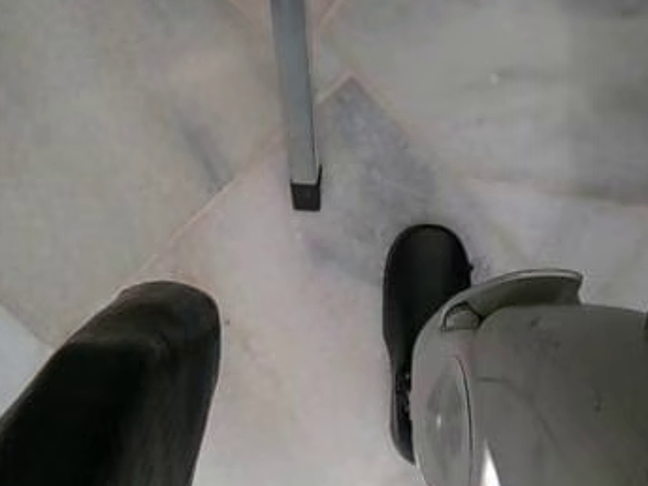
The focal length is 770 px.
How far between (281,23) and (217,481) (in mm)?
385

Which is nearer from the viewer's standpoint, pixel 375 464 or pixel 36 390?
pixel 36 390

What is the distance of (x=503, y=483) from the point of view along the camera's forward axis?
0.21 metres

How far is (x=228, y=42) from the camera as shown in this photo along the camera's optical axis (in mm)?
608

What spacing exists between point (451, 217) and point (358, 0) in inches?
7.22

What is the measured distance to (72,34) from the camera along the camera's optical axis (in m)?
0.62

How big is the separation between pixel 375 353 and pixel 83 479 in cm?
56.0

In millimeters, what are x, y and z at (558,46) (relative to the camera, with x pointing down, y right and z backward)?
(-154, 185, -590)

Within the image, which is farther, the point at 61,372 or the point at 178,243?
the point at 178,243

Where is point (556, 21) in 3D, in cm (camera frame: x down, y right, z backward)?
(-17.3, 18.3, -58.9)

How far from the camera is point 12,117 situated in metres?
0.63

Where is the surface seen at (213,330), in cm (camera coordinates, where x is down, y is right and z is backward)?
(1.1, -1.4, -10.0)

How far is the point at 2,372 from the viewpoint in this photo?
0.64m

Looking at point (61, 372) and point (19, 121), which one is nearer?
point (61, 372)

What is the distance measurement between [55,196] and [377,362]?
0.29m

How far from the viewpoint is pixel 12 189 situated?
629 mm

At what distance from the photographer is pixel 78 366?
74 mm

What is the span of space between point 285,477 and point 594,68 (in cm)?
41.3

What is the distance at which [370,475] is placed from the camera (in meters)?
0.62

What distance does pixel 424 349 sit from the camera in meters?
0.39

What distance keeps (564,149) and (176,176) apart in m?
0.31
